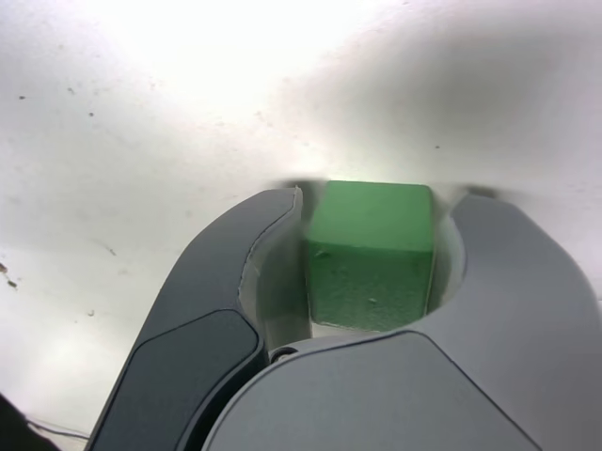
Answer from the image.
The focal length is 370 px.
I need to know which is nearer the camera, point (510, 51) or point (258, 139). point (510, 51)
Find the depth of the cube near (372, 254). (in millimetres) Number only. 111
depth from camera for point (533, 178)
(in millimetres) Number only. 127
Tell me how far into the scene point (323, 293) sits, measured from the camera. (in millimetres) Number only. 122
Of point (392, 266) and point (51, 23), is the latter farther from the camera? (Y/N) Y
